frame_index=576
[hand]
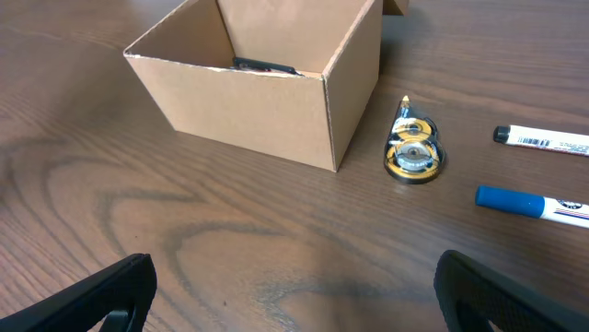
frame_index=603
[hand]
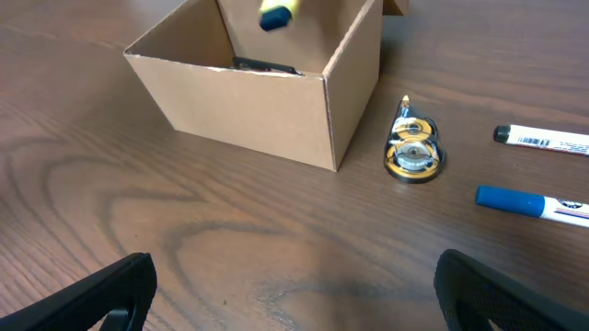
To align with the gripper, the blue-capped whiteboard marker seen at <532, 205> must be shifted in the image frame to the left.
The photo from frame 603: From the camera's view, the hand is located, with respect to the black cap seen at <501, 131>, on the left.
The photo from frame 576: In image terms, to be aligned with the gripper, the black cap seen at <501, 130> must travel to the left.
